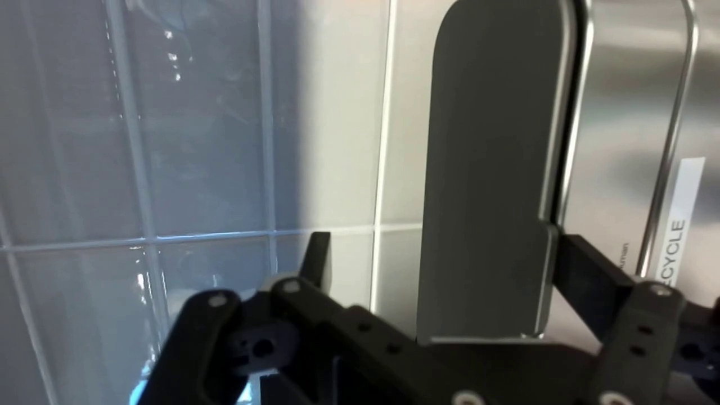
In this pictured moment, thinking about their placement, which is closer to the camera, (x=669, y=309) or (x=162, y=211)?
(x=669, y=309)

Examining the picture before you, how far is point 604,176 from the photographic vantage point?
0.16m

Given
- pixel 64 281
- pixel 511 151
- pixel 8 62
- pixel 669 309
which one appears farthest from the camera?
pixel 64 281

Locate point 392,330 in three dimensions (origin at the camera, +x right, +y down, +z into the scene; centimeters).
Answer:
(0.7, 2.8, 9.1)

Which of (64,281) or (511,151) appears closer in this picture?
(511,151)

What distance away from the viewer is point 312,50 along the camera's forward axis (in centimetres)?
34.5

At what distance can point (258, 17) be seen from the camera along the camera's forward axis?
326 mm

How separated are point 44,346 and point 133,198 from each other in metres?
0.16

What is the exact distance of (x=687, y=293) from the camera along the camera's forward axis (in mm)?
186

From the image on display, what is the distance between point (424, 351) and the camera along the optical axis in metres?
0.08

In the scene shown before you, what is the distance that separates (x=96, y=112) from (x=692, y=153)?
372 mm

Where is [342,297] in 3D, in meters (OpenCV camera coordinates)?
(-0.022, 0.099, 0.440)

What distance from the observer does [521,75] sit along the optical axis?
168 mm

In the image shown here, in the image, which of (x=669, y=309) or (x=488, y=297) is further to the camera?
(x=488, y=297)

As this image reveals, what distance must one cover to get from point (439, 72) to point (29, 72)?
28.9 centimetres

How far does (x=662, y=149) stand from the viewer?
0.530ft

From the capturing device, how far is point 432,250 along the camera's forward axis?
0.861 feet

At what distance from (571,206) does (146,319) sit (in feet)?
1.25

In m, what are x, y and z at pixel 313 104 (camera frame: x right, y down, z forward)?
(-0.043, -0.088, 0.361)

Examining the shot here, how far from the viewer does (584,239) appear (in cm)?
14.9

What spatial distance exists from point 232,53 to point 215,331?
287mm

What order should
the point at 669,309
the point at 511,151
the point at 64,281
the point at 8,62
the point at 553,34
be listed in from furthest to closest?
the point at 64,281
the point at 8,62
the point at 511,151
the point at 553,34
the point at 669,309

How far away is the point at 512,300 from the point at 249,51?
274mm
